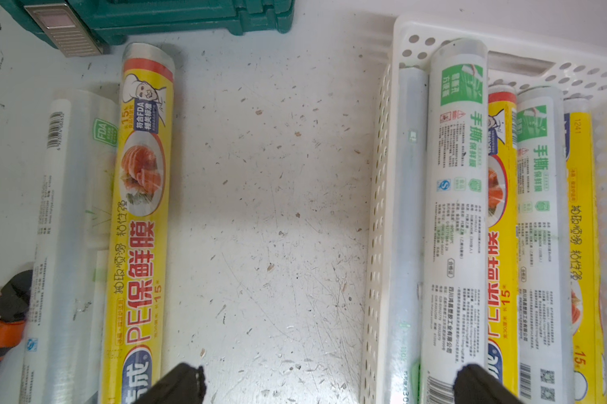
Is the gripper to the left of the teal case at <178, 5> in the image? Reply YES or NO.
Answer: NO.
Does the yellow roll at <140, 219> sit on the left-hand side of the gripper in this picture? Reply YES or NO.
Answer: YES.
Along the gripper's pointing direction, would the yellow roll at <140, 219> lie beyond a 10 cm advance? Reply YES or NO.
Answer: YES.
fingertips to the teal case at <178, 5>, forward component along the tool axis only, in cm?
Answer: 23.8 cm.
